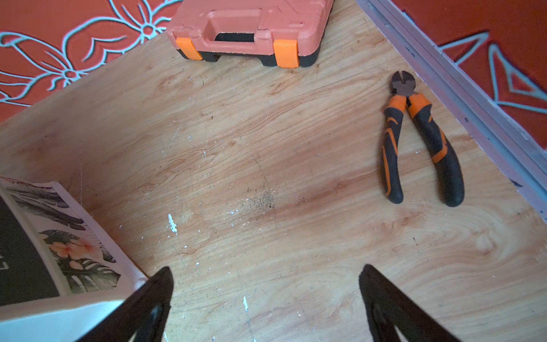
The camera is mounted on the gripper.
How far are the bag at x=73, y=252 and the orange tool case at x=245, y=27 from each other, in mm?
About 373 millimetres.
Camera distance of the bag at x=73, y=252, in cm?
About 22.7 centimetres.
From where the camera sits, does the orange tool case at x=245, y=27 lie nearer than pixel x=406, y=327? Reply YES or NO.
NO.
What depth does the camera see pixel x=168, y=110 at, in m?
About 0.352 metres.
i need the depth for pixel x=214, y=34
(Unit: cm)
About 33.4 centimetres.
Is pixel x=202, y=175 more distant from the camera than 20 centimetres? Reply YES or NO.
YES.
